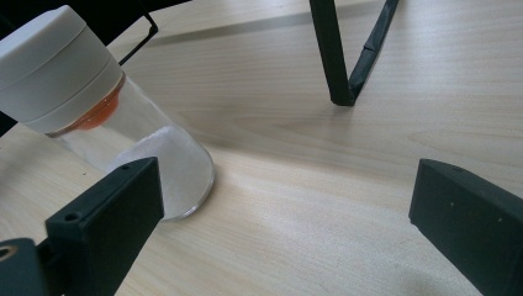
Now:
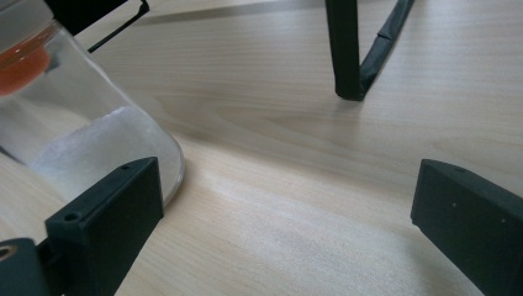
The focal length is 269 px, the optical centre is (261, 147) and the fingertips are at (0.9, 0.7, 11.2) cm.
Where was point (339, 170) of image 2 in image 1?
[338, 163]
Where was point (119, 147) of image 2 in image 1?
[169, 158]
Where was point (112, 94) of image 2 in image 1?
[159, 117]
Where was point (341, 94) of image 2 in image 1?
[335, 101]
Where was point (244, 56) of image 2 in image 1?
[251, 71]
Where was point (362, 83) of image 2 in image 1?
[351, 91]
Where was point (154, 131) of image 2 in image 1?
[192, 143]
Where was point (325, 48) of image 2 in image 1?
[319, 62]
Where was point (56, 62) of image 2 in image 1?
[126, 102]
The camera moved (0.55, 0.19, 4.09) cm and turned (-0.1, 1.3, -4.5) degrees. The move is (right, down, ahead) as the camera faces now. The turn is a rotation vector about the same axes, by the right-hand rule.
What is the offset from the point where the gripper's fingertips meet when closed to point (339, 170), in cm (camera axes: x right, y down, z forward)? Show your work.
Match in image 1: (338, 163)
Lens distortion: small
Corrected for the turn = (338, 163) rotated by (0.1, -1.3, 4.5) degrees = (330, 168)
Shift in x = 330 − 339 = -9 px, too small to triangulate
Depth ≈ 14.1 cm
Right of the camera = (x − centre x) × depth ÷ focal length = (339 − 261) × 14.1 ÷ 269 = 4.1 cm
Down from the camera = (y − centre y) × depth ÷ focal length = (170 − 147) × 14.1 ÷ 269 = 1.2 cm
From the fingertips = (right, down, depth) − fingertips = (4.1, 1.2, 14.1) − (0.9, 0.7, 11.2) = (3.2, 0.5, 2.9) cm
Would the fingertips close on that exact spot? no
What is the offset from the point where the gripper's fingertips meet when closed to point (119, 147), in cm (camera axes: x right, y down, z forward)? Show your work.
Match in image 1: (169, 158)
Lens distortion: small
Corrected for the turn = (169, 158) rotated by (0.1, -1.3, 4.5) degrees = (162, 150)
Shift in x = 162 − 119 = 43 px
Pixels from centre = 162 − 261 = -99 px
Depth = (focal length × move right − pixels from centre × move ahead) ÷ shift = (269 × 0.55 − (-99) × 4.09) ÷ 43 = (147.95 − (-404.91)) ÷ 43 = 552.86 ÷ 43 = 12.9 cm
Right of the camera = (x − centre x) × depth ÷ focal length = (119 − 261) × 12.9 ÷ 269 = -6.8 cm
Down from the camera = (y − centre y) × depth ÷ focal length = (147 − 147) × 12.9 ÷ 269 = 0.0 cm
From the fingertips = (right, down, depth) − fingertips = (-6.8, 0.0, 12.9) − (0.9, 0.7, 11.2) = (-7.7, -0.7, 1.7) cm
Would the fingertips close on that exact spot? no
